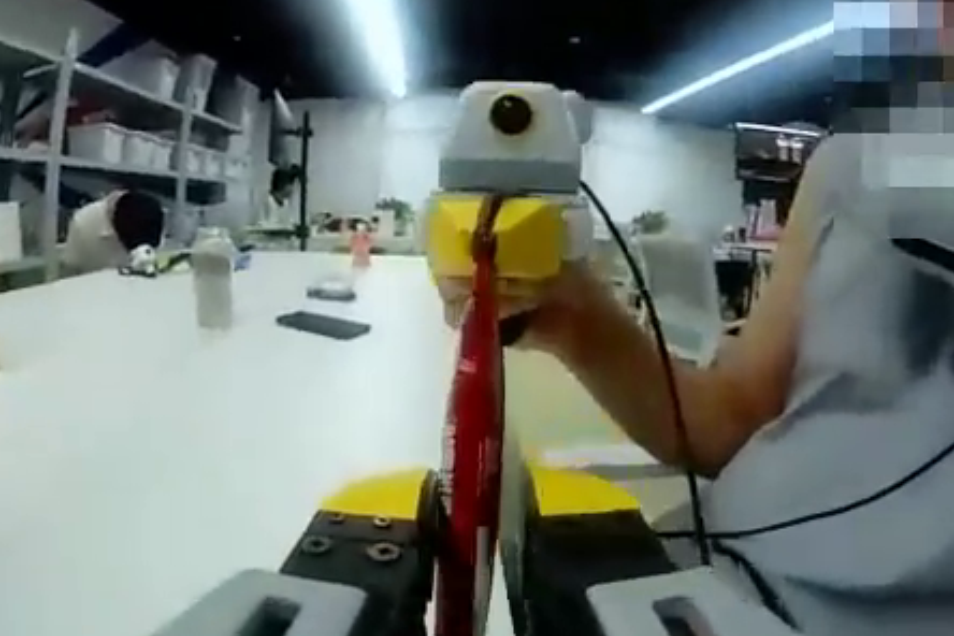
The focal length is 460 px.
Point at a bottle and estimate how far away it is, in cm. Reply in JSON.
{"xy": [213, 280], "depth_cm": 65.5}
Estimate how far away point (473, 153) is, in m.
0.23
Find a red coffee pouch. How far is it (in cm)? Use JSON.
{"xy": [469, 450], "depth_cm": 9.8}
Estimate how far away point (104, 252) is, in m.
1.25
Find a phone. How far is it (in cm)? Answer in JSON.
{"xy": [321, 323], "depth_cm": 73.4}
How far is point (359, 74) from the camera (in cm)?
478.3
